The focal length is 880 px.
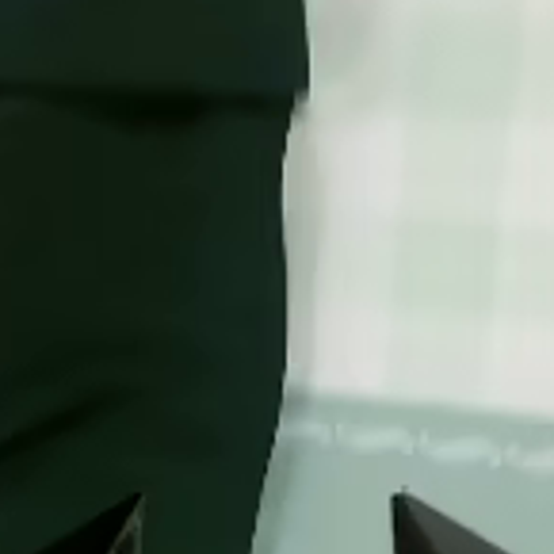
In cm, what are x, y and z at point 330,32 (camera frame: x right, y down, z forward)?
(2.1, -9.5, 35.2)

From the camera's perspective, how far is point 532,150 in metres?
0.339

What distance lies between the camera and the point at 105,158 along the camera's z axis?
1.159 feet

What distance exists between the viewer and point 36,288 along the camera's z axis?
0.354 metres

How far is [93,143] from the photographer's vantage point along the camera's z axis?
353 millimetres

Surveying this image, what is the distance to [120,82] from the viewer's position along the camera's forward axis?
1.148ft

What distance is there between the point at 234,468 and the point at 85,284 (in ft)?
0.322

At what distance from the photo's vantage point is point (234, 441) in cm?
36.3

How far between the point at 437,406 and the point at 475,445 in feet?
0.073

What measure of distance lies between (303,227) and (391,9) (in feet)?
0.294

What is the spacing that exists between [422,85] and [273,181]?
6.9 centimetres

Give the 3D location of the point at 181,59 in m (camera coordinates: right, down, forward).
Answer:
(-0.037, -0.085, 0.349)

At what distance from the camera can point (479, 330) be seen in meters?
0.352

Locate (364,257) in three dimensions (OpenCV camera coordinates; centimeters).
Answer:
(3.6, -0.8, 36.0)

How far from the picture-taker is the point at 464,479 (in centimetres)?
36.4

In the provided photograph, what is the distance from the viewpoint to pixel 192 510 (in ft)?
1.180

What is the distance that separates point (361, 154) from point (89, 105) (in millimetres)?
109

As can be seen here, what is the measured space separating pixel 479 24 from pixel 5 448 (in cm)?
25.1
